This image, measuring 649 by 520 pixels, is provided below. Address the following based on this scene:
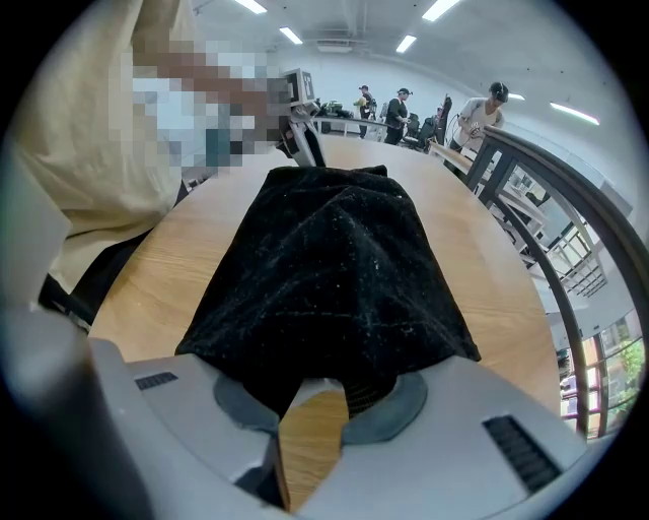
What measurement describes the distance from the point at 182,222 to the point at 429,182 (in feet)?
1.958

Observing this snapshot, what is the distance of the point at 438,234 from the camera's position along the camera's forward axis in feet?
0.726

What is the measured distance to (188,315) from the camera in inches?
4.87

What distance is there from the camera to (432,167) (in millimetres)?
465

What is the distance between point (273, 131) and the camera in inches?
9.08

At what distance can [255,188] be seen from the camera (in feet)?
0.919

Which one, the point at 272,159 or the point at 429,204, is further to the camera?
the point at 272,159

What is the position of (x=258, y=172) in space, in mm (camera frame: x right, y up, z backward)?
(-159, 206, -333)

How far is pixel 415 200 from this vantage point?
28.3cm

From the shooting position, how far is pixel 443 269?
175mm

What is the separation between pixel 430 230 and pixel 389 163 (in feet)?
1.072

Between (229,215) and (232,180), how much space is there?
152mm

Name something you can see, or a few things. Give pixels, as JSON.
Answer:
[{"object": "bag", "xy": [325, 254]}]

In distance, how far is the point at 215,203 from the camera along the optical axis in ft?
0.810

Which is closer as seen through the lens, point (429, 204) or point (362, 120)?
point (429, 204)

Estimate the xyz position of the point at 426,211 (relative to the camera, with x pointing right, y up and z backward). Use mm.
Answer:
(204, 87, -261)

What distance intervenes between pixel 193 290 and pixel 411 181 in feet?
1.621

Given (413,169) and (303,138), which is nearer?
(303,138)
